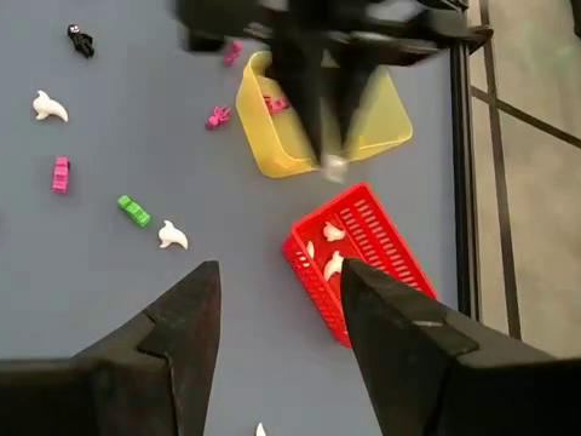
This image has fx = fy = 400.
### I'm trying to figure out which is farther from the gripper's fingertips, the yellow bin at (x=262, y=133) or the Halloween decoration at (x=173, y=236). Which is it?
yellow bin

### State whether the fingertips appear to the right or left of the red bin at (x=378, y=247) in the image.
left

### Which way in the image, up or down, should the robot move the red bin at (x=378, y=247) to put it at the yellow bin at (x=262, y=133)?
up

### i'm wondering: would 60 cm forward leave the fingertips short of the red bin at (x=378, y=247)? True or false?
False

